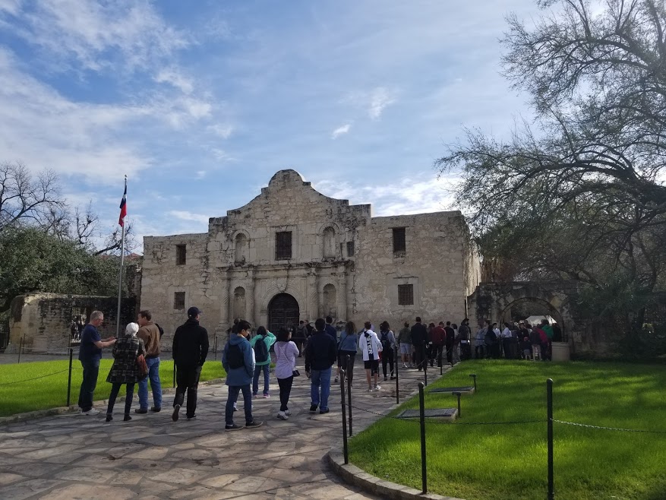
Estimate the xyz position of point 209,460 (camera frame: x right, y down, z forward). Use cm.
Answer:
(-144, 245, 611)

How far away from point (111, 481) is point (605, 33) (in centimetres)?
1557

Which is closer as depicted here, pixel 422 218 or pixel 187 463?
pixel 187 463

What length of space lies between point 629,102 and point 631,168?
1890 millimetres

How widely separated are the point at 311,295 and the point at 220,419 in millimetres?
14894

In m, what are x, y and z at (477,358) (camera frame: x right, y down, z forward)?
(5.21, 3.91, 19.01)

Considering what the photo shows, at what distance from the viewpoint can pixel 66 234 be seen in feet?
121

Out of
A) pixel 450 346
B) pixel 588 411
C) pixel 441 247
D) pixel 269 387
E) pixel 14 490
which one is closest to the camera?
pixel 14 490

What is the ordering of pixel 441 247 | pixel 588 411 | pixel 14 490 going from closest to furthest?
pixel 14 490 < pixel 588 411 < pixel 441 247

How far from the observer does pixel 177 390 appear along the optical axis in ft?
27.6

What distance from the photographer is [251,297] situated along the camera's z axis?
2433 cm

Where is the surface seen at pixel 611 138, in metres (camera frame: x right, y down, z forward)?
(7.34, -2.93, 13.85)

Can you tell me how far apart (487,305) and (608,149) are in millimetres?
8282

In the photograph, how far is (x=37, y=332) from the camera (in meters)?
25.2

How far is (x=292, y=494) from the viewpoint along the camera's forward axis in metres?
5.05

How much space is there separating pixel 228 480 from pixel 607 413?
564cm

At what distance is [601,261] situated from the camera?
66.0 ft

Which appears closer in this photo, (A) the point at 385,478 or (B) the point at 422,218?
(A) the point at 385,478

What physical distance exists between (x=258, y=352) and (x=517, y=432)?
5614mm

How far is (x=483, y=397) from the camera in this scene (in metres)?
9.52

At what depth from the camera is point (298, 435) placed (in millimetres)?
7485

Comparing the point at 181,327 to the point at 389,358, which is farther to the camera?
the point at 389,358

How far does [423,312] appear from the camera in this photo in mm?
21778
